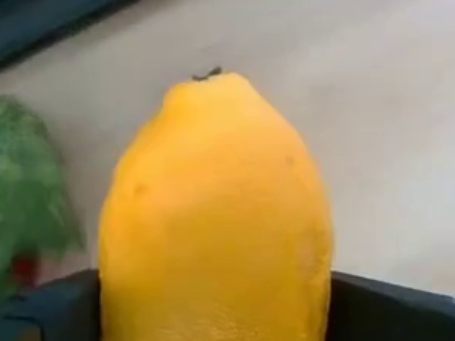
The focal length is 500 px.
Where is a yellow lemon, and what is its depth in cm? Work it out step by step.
Pixel: (216, 265)
Endpoints: (98, 269), (330, 269)
Apparent span = 330 − 98 = 232 px
Real span ≈ 4.3 cm
Depth = focal length × real span / apparent span = 500 × 4.3 / 232 = 9.3 cm
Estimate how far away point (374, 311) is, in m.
0.089
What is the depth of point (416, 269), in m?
0.145
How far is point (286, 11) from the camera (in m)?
0.133
